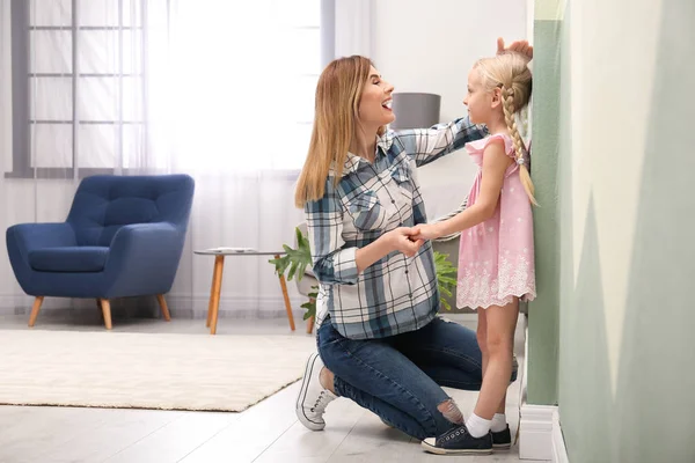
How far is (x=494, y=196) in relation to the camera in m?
2.03

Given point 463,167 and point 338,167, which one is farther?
point 463,167

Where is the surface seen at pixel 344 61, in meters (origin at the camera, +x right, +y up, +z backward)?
(-0.01, 0.42, -2.27)

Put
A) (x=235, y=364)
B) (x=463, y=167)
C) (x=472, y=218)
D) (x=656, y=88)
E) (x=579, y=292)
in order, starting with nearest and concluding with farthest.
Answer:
(x=656, y=88), (x=579, y=292), (x=472, y=218), (x=235, y=364), (x=463, y=167)

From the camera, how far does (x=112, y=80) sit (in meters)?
5.87

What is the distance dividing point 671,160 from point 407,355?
1468 mm

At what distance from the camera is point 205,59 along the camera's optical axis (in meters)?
5.75

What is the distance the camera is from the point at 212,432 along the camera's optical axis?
242 cm

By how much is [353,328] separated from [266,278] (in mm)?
3565

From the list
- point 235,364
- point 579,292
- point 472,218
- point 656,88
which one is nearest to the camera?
point 656,88

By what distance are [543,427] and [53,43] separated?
15.8 ft

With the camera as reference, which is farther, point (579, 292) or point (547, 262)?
point (547, 262)

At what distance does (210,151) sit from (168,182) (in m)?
0.38

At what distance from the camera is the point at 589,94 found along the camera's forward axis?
129 centimetres

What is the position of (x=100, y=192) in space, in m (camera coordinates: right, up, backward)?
(-1.52, 0.24, -5.68)

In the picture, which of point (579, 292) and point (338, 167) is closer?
point (579, 292)

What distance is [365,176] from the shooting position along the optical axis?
2.25 meters

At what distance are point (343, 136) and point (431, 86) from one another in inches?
137

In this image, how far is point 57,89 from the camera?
5.92 m

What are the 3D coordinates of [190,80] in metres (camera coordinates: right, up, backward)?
(-0.98, 0.94, -5.77)

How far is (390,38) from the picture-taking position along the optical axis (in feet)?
18.5

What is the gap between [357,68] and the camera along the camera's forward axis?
227 cm

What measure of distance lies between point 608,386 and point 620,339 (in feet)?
0.24
